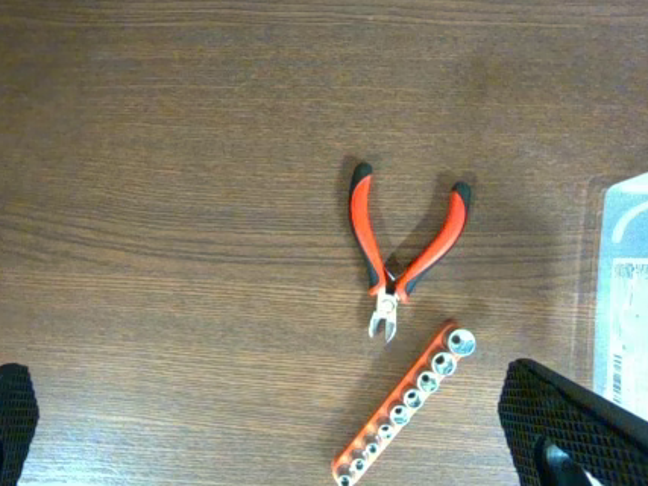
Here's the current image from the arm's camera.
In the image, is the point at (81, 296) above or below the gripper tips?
above
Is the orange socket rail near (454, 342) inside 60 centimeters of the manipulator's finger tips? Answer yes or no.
yes
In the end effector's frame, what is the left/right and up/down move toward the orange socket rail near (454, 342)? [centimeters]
right 11.3 centimeters; down 13.1 centimeters
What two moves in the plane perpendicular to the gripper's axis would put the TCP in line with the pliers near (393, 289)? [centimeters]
right 7.6 centimeters; down 10.5 centimeters
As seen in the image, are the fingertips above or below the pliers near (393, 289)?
below
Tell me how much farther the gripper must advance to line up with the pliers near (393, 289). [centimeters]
18.5 centimeters
